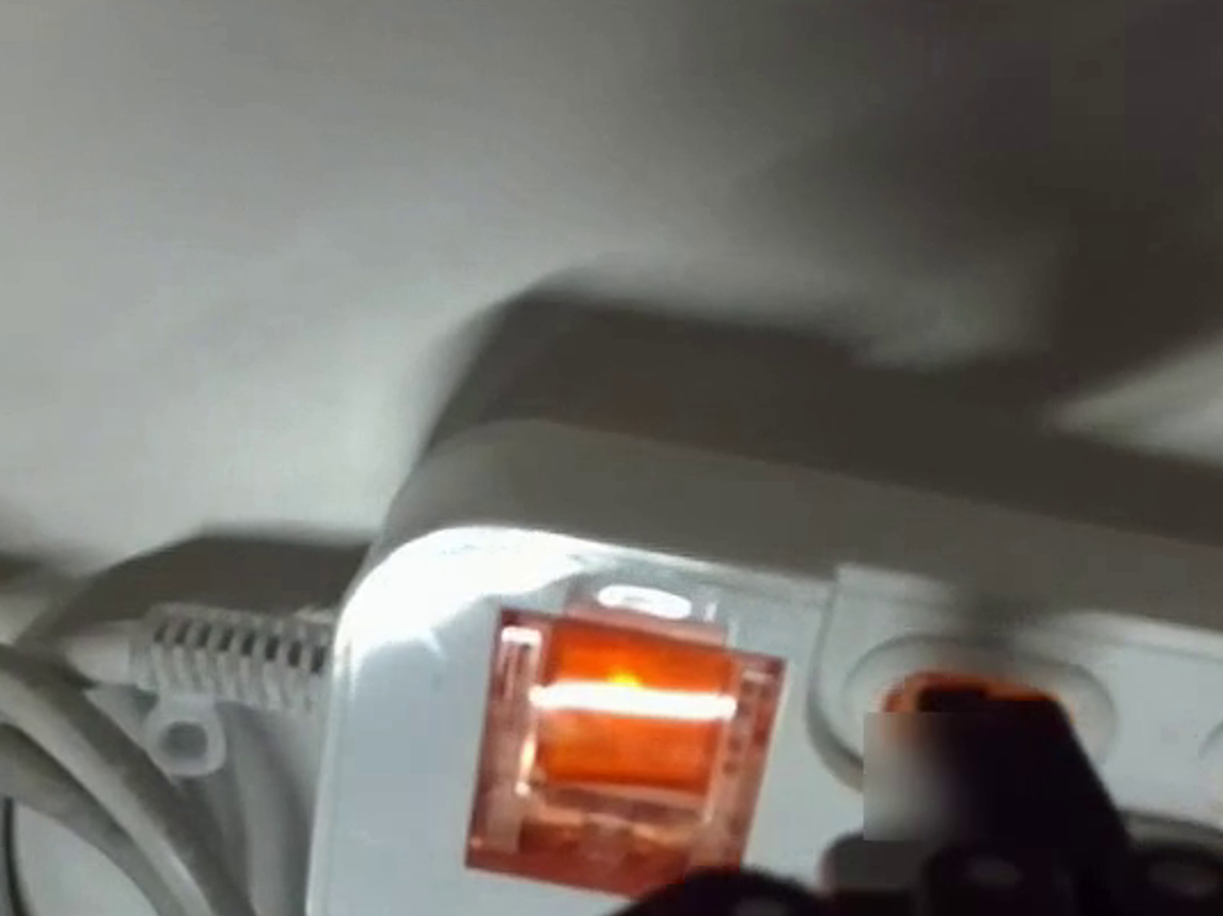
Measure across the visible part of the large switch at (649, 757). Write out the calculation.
Actual size: about 3.2 cm
Opposite edges: (483, 735), (762, 773)
Size in pixels = sqrt((762 - 483)^2 + (773 - 735)^2) = 282 px
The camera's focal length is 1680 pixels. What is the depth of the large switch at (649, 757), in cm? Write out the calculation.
Depth = focal length * actual size / size in pixels = 1680 * 3.2 / 282 = 19.1 cm
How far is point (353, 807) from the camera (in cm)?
19.2
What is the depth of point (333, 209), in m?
0.205
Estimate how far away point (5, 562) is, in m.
0.227
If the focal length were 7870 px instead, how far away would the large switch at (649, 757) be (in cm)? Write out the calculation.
Depth = focal length * actual size / size in pixels = 7870 * 3.2 / 282 = 89.3 cm
